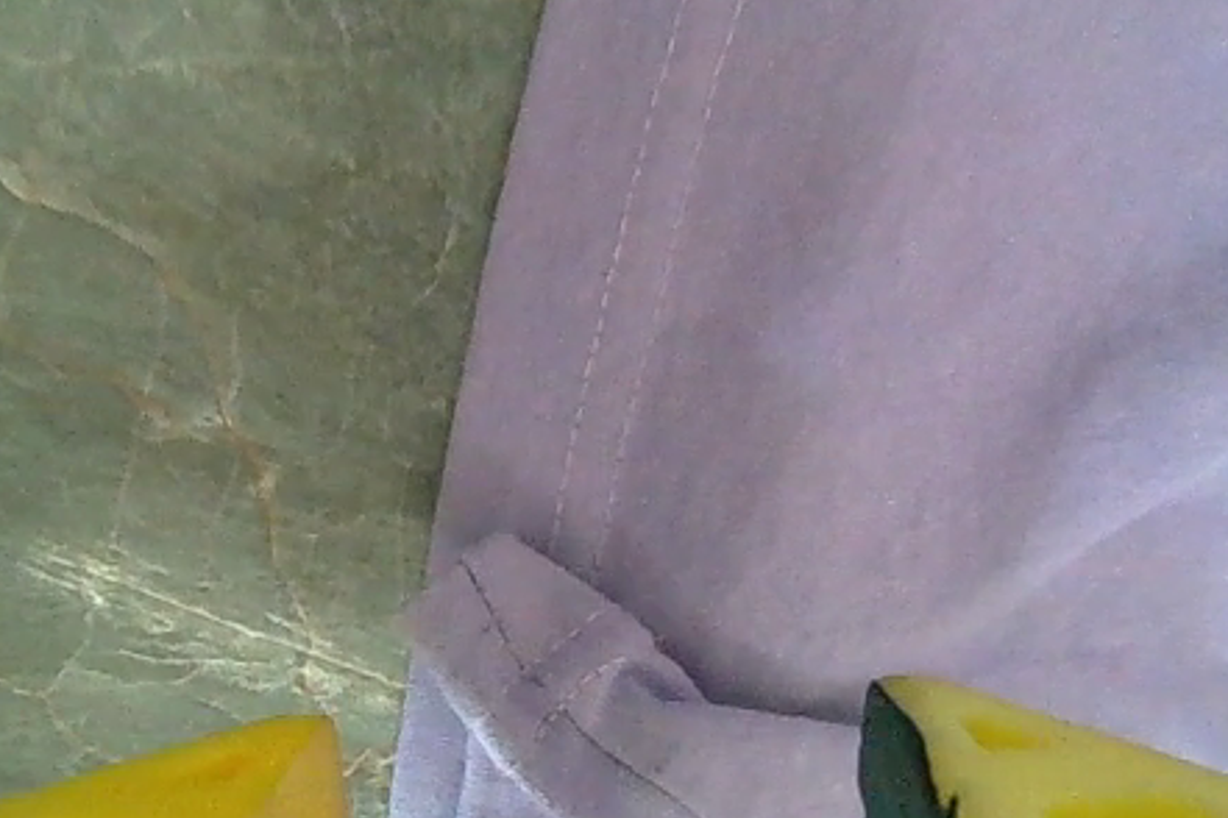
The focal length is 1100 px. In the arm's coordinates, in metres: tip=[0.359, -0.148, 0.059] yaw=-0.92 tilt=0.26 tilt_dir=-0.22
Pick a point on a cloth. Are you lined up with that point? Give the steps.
Cloth: pixel (984, 290)
Going straight down, the gripper lands at: (525, 506)
Gap right in the image: about 0.059 m
Gap up in the image: about 0.025 m
Image right, in the arm's axes = (cos(yaw), sin(yaw)) = (cos(-0.92), sin(-0.92)) = (0.606, -0.796)
Image up, in the arm's axes = (-sin(yaw), cos(yaw)) = (0.796, 0.606)
Move = gap right * image right + gap up * image up = 0.059 * (0.606, -0.796) + 0.025 * (0.796, 0.606) = (0.056, -0.032) m
Target = tip + move = (0.359, -0.148) + (0.056, -0.032) = (0.415, -0.180) m
Distance to move = sqrt(0.056^2 + (-0.032)^2) = 0.064 m
Lined up (within 0.02 m)? 0.064 >= 0.02, so no
